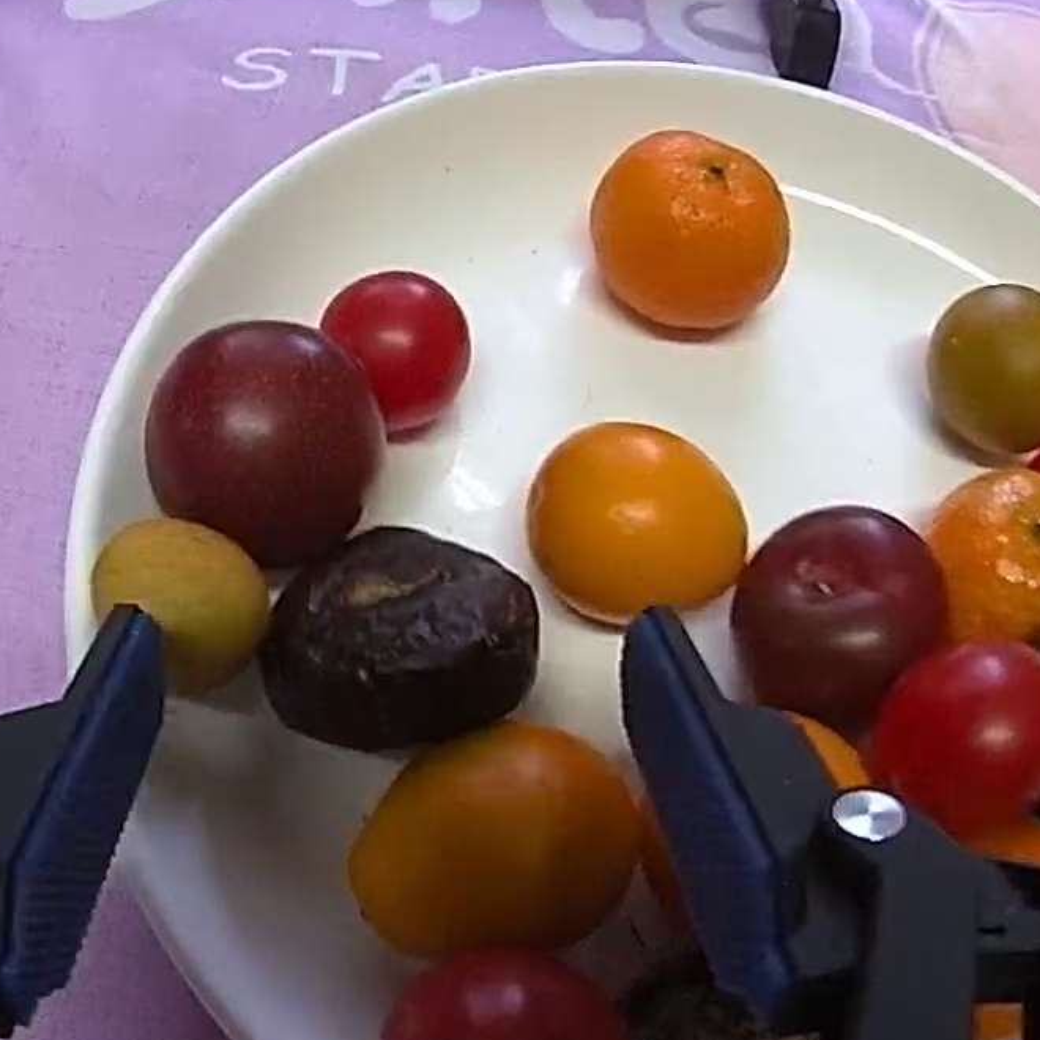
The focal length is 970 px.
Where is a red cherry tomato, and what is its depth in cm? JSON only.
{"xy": [397, 347], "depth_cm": 17.9}
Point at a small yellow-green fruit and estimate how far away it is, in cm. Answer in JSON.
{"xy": [177, 596], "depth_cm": 13.3}
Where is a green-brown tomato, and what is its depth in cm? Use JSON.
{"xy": [1007, 367], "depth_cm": 17.6}
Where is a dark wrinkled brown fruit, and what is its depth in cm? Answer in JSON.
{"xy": [401, 638], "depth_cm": 13.3}
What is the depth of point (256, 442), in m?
0.150
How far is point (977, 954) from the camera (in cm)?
5.5
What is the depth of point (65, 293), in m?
0.216
